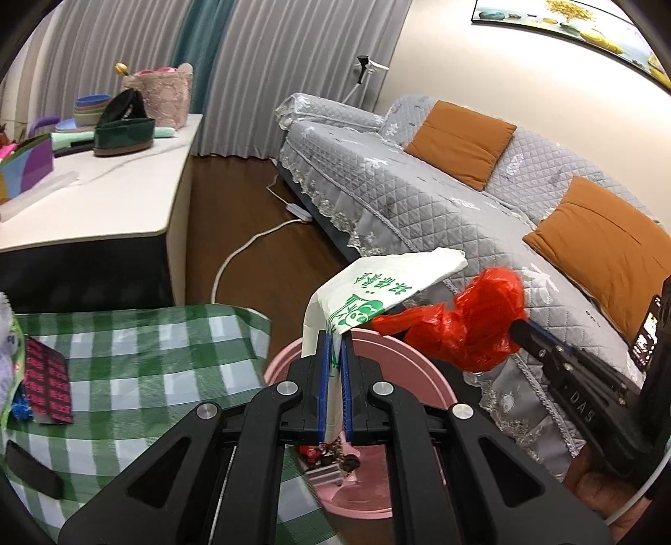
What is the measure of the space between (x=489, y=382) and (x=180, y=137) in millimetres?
904

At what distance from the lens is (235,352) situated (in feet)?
0.764

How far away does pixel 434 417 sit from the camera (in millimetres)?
70

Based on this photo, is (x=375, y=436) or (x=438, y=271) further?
(x=438, y=271)

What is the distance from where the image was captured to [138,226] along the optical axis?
182 mm

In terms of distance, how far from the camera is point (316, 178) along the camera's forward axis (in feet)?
3.484

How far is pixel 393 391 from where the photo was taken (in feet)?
0.250

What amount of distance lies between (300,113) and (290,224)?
29.60 inches

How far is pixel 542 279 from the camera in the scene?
14.50 inches

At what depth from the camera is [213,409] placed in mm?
64

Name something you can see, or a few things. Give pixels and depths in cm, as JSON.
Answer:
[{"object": "green checked tablecloth", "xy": [147, 365], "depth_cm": 18.4}]

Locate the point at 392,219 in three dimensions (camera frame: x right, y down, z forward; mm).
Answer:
(154, -147, 685)

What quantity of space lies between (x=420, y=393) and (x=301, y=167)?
1.146 meters

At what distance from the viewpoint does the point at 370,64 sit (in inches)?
59.16

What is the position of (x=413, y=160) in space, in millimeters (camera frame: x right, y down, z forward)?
(349, -509, 1052)

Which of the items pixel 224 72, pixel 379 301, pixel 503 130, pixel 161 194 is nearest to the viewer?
pixel 379 301

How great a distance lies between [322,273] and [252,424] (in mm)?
856

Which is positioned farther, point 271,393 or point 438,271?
point 438,271
